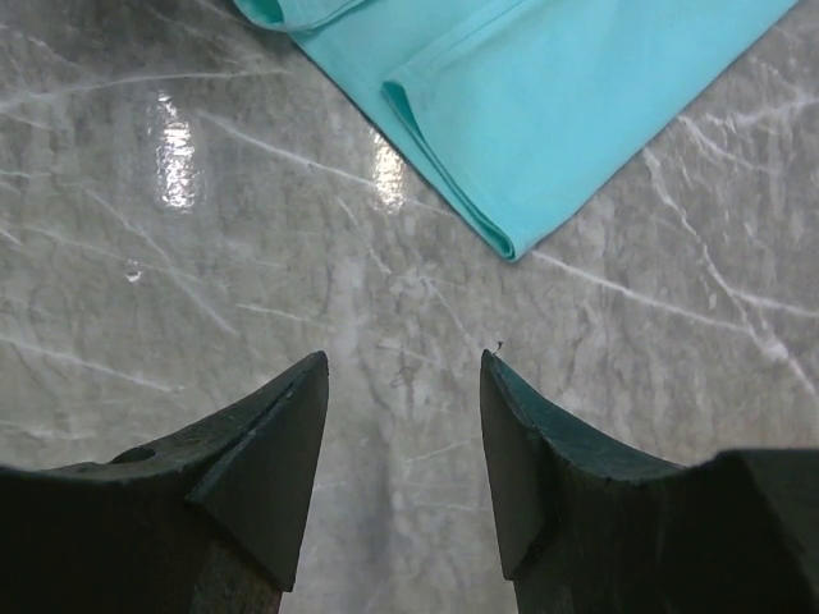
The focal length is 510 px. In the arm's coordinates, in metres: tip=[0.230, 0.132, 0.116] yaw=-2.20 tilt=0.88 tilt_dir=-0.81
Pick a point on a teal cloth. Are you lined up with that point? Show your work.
Teal cloth: at (516, 101)
Where the gripper would land if lowered straight down: (365, 338)
Error right in the picture: about 0.080 m
Error up in the picture: about 0.125 m
Picture right, in the arm's axes = (cos(yaw), sin(yaw)) = (cos(-2.20), sin(-2.20)) = (-0.589, -0.808)
Picture up, in the arm's axes = (-sin(yaw), cos(yaw)) = (0.808, -0.589)
Move = error right * picture right + error up * picture up = 0.080 * (-0.589, -0.808) + 0.125 * (0.808, -0.589) = (0.054, -0.138) m
Goal = tip + move = (0.230, 0.132) + (0.054, -0.138) = (0.284, -0.006) m
Distance to move = sqrt(0.054^2 + (-0.138)^2) = 0.148 m
Lined up (within 0.02 m)? 0.148 >= 0.02, so no
